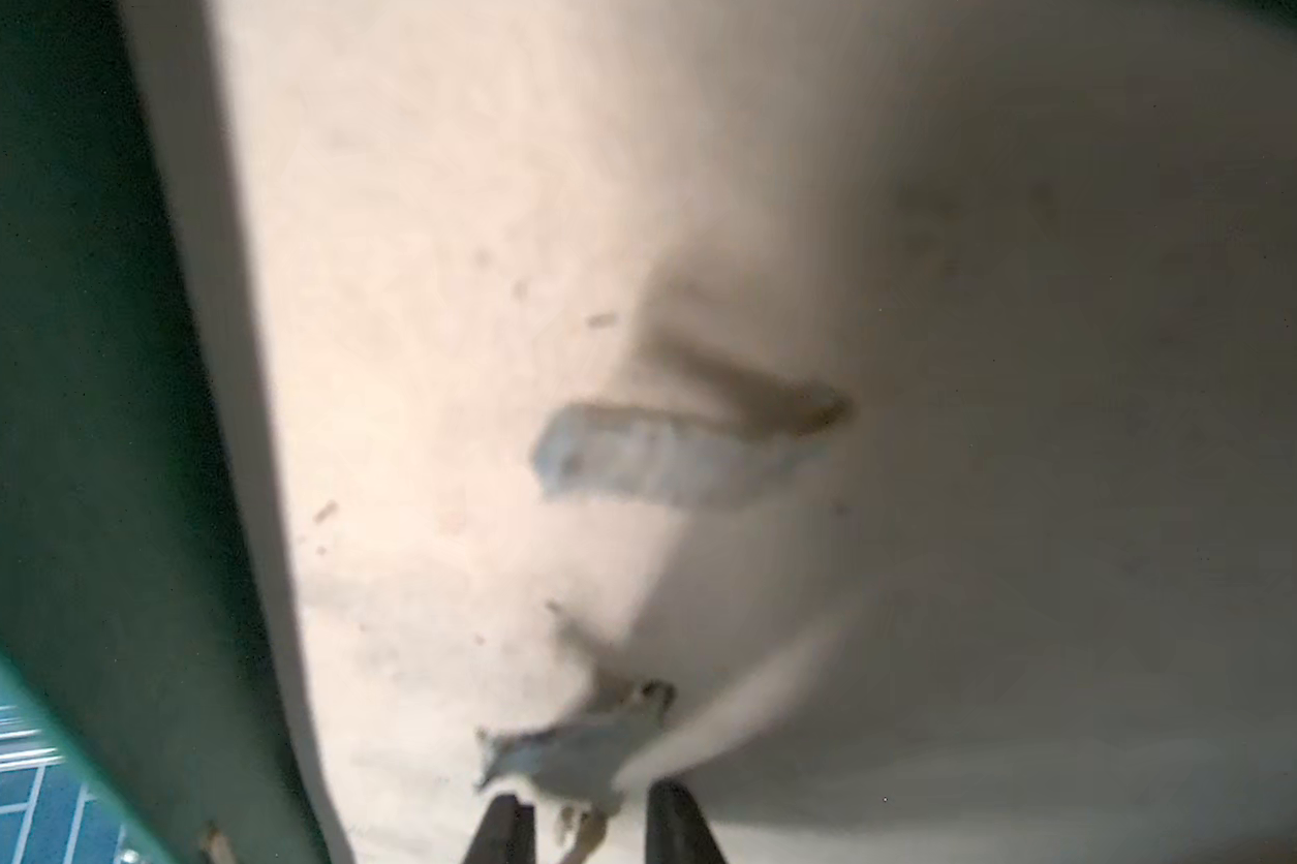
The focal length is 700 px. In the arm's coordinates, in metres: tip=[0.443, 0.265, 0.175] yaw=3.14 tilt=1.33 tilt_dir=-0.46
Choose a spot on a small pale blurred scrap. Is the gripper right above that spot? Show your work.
Small pale blurred scrap: pixel (581, 751)
Spot straight below the gripper: (578, 819)
Offset right in the picture: about 0.009 m
Offset up in the picture: about 0.013 m
Picture right, in the arm's axes = (cos(yaw), sin(yaw)) = (cos(3.14), sin(3.14)) = (-1.000, 0.002)
Picture up, in the arm's axes = (-sin(yaw), cos(yaw)) = (-0.002, -1.000)
Move = offset right * picture right + offset up * picture up = 0.009 * (-1.000, 0.002) + 0.013 * (-0.002, -1.000) = (-0.009, -0.013) m
Target = tip + move = (0.443, 0.265) + (-0.009, -0.013) = (0.434, 0.252) m
Length of the move = sqrt((-0.009)^2 + (-0.013)^2) = 0.016 m
Lined up (within 0.02 m)? 0.016 < 0.02, so yes
